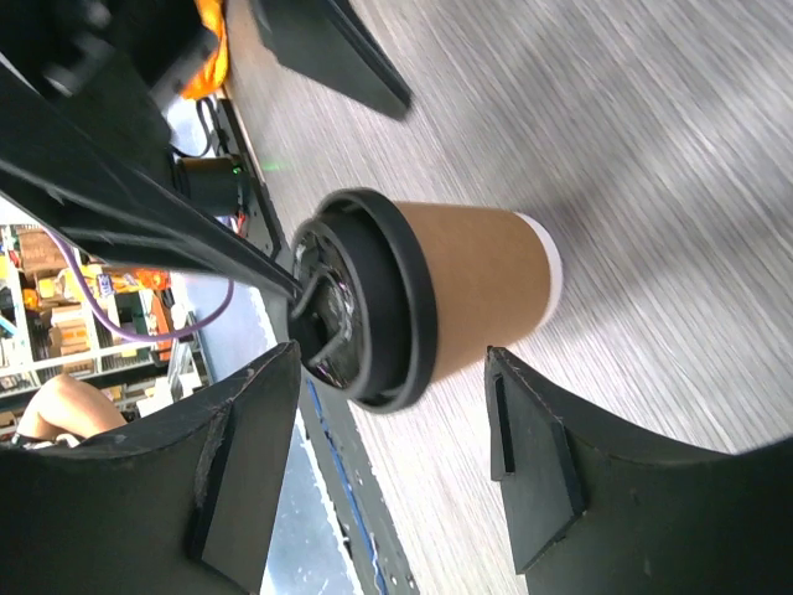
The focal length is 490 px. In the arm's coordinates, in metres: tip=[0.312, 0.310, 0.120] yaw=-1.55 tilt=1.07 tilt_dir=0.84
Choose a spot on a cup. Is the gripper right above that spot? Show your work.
Cup: at (477, 291)
Going straight down, the gripper lands at: (430, 345)
Gap right in the image ≈ -0.007 m, ignoring height (the point only appears right of the landing spot because of the viewpoint)
Gap up in the image ≈ 0.012 m
Image right, in the arm's axes = (cos(yaw), sin(yaw)) = (cos(-1.55), sin(-1.55)) = (0.021, -1.000)
Image up, in the arm's axes = (-sin(yaw), cos(yaw)) = (1.000, 0.021)
Move = gap right × image right + gap up × image up = -0.007 × (0.021, -1.000) + 0.012 × (1.000, 0.021) = (0.012, 0.007) m
Goal = tip + move = (0.312, 0.310) + (0.012, 0.007) = (0.324, 0.317) m
Length of the move = √(0.012² + 0.007²) = 0.014 m
Lined up (within 0.02 m)? 0.014 < 0.02, so yes
